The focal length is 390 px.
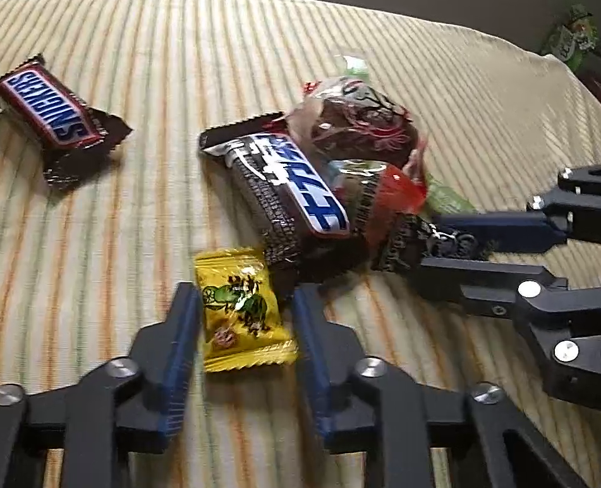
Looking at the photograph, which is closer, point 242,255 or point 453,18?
point 242,255

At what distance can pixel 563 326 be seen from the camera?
0.094 meters

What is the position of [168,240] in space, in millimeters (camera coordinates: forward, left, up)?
(135, 47, 1)

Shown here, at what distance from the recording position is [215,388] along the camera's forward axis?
11.2cm

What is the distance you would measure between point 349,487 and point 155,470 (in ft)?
0.193

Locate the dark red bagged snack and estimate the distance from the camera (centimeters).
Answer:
(359, 119), 15.4 centimeters

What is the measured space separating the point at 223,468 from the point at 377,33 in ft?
0.964

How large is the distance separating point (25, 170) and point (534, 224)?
205 mm

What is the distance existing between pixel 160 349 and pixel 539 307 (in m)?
0.105

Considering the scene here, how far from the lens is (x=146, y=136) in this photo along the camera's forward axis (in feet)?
0.511

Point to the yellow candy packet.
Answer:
[240, 318]

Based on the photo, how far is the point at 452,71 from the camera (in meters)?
0.266

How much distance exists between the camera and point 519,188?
0.690 ft

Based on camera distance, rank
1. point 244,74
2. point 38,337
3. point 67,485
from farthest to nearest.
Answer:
point 244,74 → point 38,337 → point 67,485

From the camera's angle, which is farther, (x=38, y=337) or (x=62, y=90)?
(x=62, y=90)

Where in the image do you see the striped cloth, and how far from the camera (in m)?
[65, 268], 0.117 m

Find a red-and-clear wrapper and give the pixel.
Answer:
[381,192]

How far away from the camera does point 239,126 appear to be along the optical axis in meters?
0.163

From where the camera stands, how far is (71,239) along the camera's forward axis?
123 mm

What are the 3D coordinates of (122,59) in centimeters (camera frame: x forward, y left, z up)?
(17.8, 9.5, 10.0)

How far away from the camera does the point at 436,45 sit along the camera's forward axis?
28.3cm
